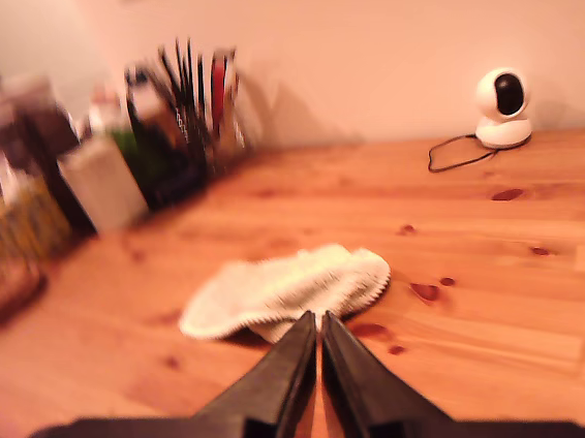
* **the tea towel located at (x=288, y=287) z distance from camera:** 485 mm
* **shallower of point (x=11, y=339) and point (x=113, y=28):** point (x=11, y=339)
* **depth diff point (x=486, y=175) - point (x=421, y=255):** 117 mm
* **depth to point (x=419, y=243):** 585 mm
